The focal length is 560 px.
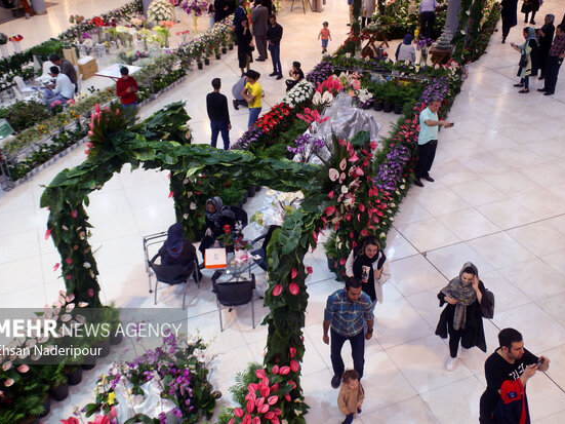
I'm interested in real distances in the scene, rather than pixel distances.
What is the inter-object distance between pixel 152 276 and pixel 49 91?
19.1 ft

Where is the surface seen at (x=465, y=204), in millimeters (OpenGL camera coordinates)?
(2711, 107, -8335)

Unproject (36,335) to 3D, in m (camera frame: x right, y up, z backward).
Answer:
(-2.37, -1.19, -5.38)

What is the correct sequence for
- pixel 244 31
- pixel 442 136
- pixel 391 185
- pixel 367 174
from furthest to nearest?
pixel 244 31
pixel 442 136
pixel 391 185
pixel 367 174

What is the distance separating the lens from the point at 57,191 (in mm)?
5019

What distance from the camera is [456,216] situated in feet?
26.6

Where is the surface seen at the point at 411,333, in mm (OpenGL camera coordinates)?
(1426, -1335, -6188)

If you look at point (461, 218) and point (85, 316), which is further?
point (461, 218)

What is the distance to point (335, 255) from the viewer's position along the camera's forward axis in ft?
22.3

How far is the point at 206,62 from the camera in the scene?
14.0 m

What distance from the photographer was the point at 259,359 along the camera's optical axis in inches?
233

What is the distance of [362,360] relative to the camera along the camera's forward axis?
537 centimetres

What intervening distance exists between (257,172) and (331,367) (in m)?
2.29

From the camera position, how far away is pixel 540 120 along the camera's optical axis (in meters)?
10.7

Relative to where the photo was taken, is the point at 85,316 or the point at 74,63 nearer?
the point at 85,316

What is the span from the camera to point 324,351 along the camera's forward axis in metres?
6.00

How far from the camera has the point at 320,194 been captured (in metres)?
4.55

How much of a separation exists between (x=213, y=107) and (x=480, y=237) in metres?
4.51

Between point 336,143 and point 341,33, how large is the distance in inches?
515

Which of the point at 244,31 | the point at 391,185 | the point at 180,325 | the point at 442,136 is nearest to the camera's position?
the point at 180,325

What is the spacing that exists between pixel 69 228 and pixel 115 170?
0.73 meters

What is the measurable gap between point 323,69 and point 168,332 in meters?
7.64

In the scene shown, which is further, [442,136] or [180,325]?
[442,136]
